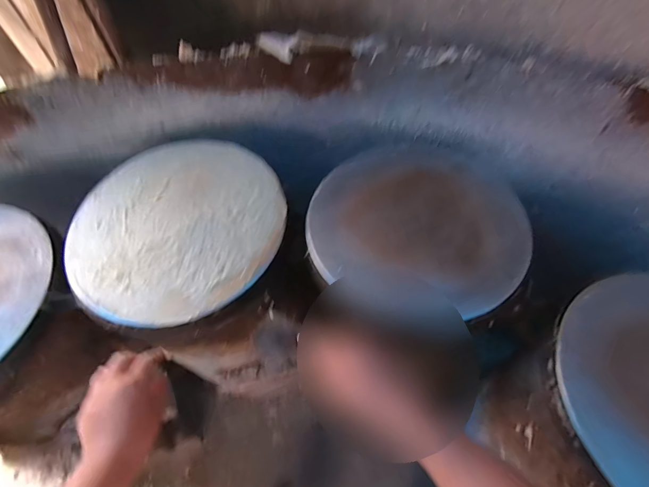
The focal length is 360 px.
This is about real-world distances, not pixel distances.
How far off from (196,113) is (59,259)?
0.399 meters

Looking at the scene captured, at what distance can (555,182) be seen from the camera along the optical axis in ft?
2.630

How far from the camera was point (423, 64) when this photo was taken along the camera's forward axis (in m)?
0.694

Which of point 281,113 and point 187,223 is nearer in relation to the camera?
point 187,223

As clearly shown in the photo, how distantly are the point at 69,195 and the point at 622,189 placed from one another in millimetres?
1274

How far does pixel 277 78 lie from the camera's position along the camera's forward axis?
2.423ft

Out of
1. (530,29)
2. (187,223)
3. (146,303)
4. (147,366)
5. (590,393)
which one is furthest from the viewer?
(530,29)

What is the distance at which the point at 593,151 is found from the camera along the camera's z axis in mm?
745

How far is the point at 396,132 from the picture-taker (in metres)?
0.834

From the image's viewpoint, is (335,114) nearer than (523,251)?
No

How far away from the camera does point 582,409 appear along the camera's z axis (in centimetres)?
46.8

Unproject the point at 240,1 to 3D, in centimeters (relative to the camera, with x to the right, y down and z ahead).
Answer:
(-25.9, -74.8, 110.6)

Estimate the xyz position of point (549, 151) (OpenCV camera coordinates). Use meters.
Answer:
(0.483, -0.198, 0.770)

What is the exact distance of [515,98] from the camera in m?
0.716

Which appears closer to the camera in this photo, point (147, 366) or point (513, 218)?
point (147, 366)

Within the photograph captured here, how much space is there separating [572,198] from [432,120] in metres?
0.363

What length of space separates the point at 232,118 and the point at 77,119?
318 mm

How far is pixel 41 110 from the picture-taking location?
2.353ft

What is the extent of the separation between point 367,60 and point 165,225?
0.495m

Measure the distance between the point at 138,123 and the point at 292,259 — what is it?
453mm

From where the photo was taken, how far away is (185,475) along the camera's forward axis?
1.174 meters

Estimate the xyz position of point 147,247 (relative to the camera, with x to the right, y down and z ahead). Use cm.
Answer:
(-29.8, 0.7, 60.3)

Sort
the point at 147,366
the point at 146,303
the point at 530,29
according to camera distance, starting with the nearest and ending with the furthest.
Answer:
the point at 147,366, the point at 146,303, the point at 530,29
